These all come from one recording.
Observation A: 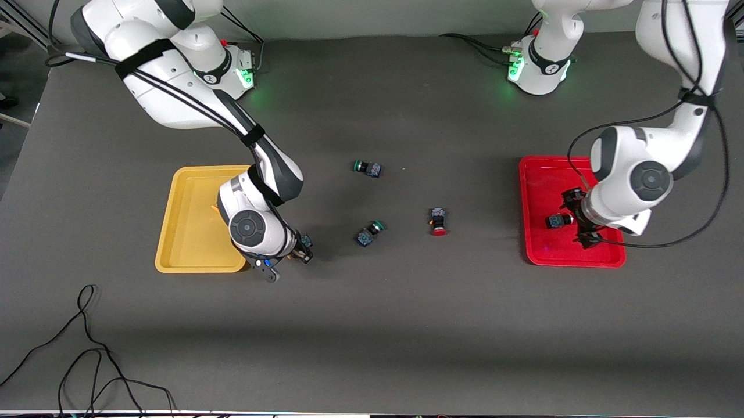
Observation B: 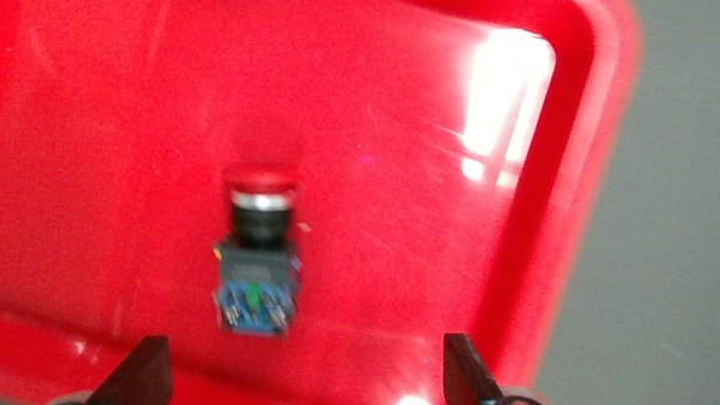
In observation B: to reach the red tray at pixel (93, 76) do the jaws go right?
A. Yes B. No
B

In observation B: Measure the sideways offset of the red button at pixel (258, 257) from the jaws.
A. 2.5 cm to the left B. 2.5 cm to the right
A

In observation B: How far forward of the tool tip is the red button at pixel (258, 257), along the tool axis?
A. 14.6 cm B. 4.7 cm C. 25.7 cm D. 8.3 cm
B

